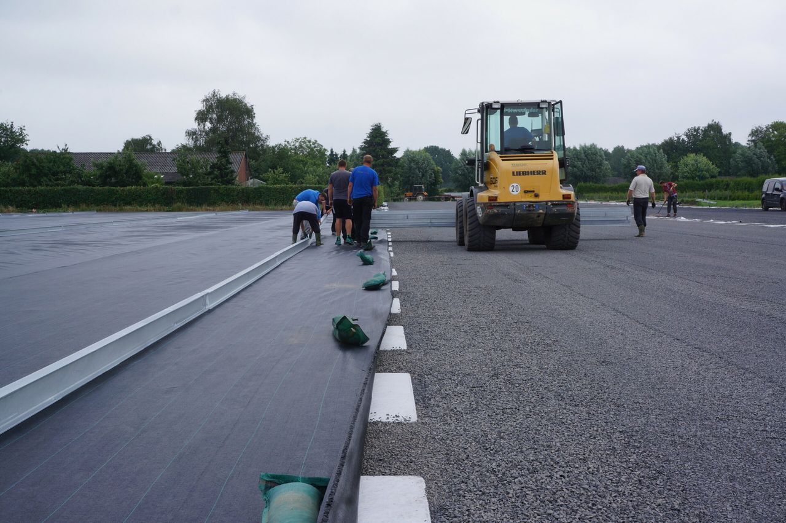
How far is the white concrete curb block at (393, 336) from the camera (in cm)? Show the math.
Edge pixels: (379, 347), (407, 347)
Physical size ≈ 20.2 cm
Size in pixels = 407 - 379 = 28 px
Focal length ≈ 660 px
Distance from the camera = focal length * physical size / size in pixels = 660 * 20.2 / 28 = 476.1 cm
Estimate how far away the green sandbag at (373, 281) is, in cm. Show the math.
Edge pixels: (362, 289), (385, 273)
Physical size ≈ 30.3 cm
Size in pixels = sqrt((385 - 362)^2 + (289 - 273)^2) = 28 px
Distance from the camera = focal length * physical size / size in pixels = 660 * 30.3 / 28 = 714.2 cm
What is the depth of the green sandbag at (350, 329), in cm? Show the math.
Edge pixels: (333, 336), (367, 336)
Physical size ≈ 22.9 cm
Size in pixels = 367 - 333 = 34 px
Distance from the camera = focal length * physical size / size in pixels = 660 * 22.9 / 34 = 444.5 cm
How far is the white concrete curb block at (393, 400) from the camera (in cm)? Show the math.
Edge pixels: (393, 372), (393, 422)
Physical size ≈ 25.8 cm
Size in pixels = 422 - 372 = 50 px
Distance from the camera = focal length * physical size / size in pixels = 660 * 25.8 / 50 = 340.6 cm
